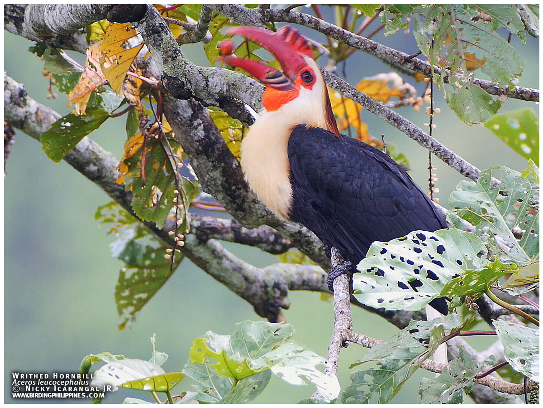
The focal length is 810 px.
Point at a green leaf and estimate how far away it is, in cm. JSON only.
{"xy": [415, 268], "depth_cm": 114.8}
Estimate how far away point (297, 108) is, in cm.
156.3
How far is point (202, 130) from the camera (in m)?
1.667
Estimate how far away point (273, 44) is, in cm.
154.7
